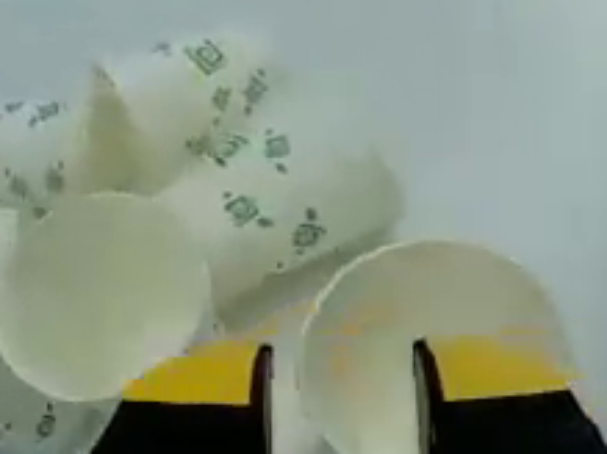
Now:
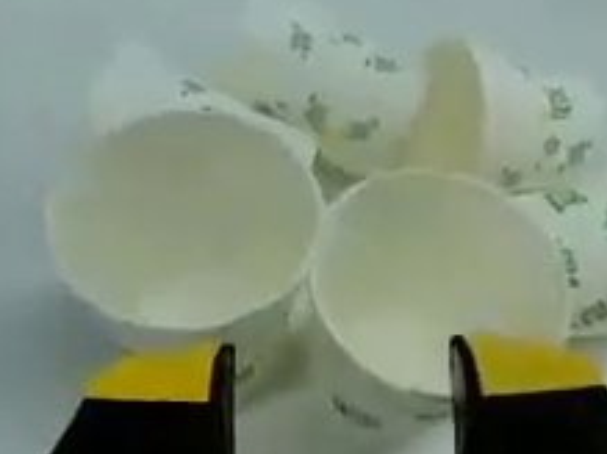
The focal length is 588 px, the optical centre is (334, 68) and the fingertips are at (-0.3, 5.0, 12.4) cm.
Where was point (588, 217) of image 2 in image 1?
[253, 155]
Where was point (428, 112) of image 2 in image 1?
[92, 133]
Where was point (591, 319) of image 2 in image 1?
[310, 242]
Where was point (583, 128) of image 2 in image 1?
[247, 64]
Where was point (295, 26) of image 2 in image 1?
out of view
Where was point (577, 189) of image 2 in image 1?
[237, 133]
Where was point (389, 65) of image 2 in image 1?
[52, 109]
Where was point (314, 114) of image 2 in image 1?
[17, 185]
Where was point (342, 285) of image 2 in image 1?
[29, 338]
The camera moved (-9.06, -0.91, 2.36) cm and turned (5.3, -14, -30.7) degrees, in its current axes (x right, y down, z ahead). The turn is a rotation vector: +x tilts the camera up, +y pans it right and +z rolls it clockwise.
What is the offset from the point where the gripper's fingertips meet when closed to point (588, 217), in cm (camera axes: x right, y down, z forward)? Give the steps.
In image 1: (253, 155)
Lens distortion: too large to triangulate
Depth by eye ~ 19.6 cm
Right of the camera ~ 9.3 cm
Down from the camera ~ 5.5 cm
Offset = (right, down, depth) - fingertips = (9.3, 5.5, 19.6) - (-0.3, 5.0, 12.4) = (9.6, 0.5, 7.2) cm
Between the fingers? no
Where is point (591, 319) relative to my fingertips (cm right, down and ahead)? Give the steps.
In image 1: (310, 242)
Lens distortion: too large to triangulate
Depth by eye ~ 18.9 cm
Right of the camera ~ 9.6 cm
Down from the camera ~ 9.4 cm
Offset = (right, down, depth) - fingertips = (9.6, 9.4, 18.9) - (-0.3, 5.0, 12.4) = (9.9, 4.4, 6.5) cm
Between the fingers? no
